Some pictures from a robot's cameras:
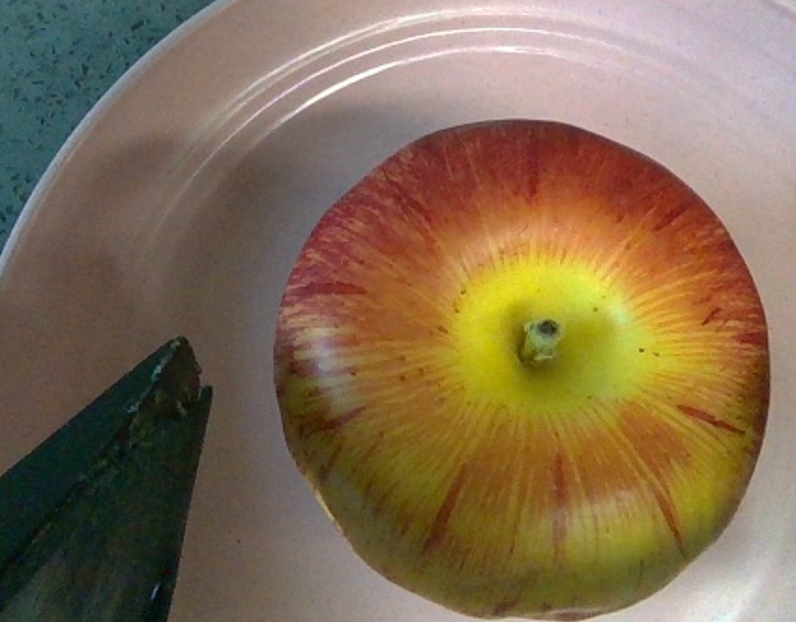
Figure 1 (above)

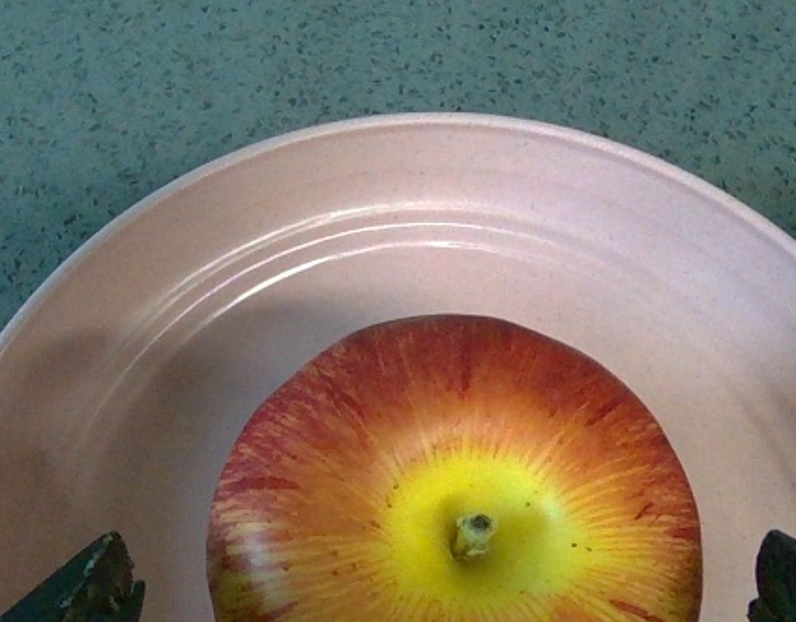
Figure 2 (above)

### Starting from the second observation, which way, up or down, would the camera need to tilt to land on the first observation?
Down

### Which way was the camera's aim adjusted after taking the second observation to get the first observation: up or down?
Down

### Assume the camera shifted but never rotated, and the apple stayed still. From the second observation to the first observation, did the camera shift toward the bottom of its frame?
Yes

